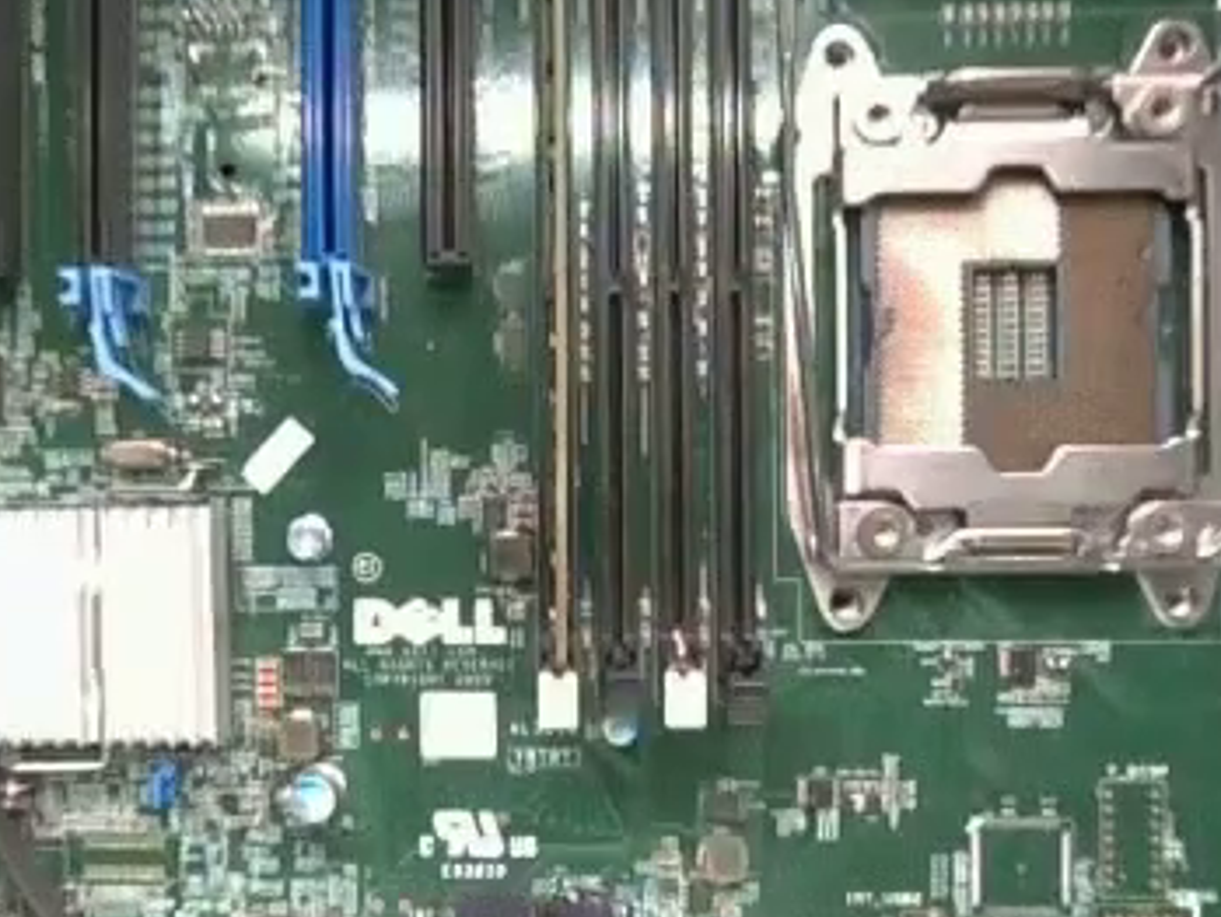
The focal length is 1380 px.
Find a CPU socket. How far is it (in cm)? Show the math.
Position in the image: (1009, 274)
Edge pixels: (1012, 73), (1018, 573)
Size in the image = √((1018 − 1012)² + (573 − 73)²) = 500 px
Physical size ≈ 8.4 cm
Depth = focal length × physical size / size in the image = 1380 × 8.4 / 500 = 23.2 cm
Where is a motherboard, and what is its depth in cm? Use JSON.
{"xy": [676, 358], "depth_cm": 23.7}
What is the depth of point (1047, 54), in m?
0.235
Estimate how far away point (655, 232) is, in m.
0.238
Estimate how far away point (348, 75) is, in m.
0.239
